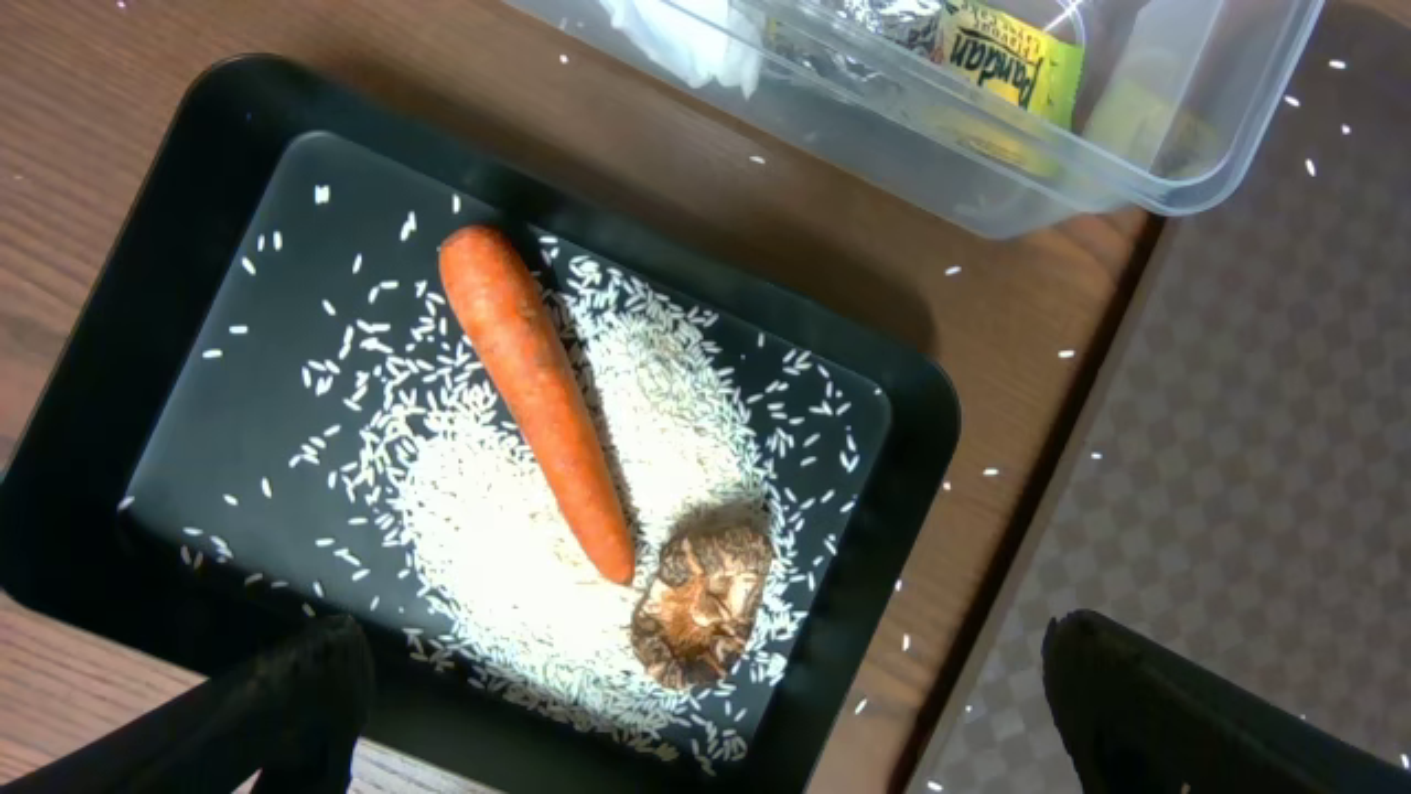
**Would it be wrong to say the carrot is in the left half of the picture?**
no

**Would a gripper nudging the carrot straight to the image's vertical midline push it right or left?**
right

